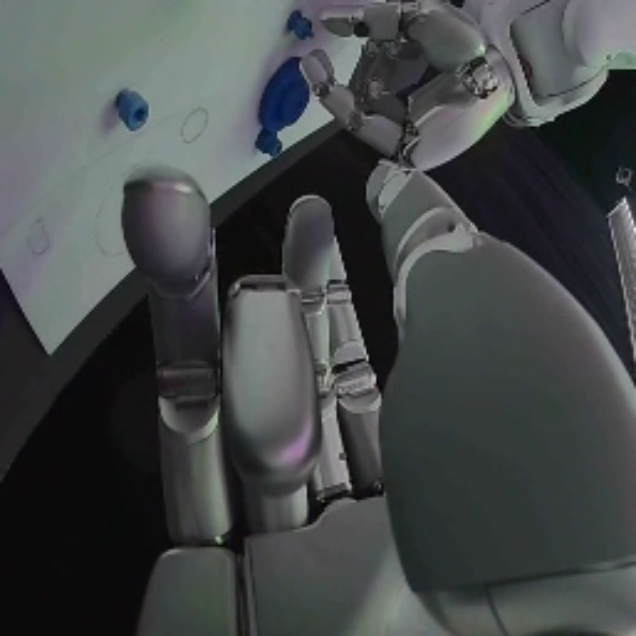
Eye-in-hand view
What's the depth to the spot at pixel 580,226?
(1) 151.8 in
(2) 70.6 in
(2) 70.6 in
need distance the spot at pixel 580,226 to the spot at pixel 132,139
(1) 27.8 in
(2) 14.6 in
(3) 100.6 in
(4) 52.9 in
(3) 100.6 in
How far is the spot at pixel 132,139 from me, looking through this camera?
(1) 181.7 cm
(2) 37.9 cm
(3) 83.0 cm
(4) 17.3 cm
(4) 17.3 cm
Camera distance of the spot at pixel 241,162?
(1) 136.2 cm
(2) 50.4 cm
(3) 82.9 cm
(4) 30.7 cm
(4) 30.7 cm
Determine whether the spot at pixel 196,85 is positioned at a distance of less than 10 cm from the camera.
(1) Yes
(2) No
(2) No
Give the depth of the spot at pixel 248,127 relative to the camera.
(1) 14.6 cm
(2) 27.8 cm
(2) 27.8 cm
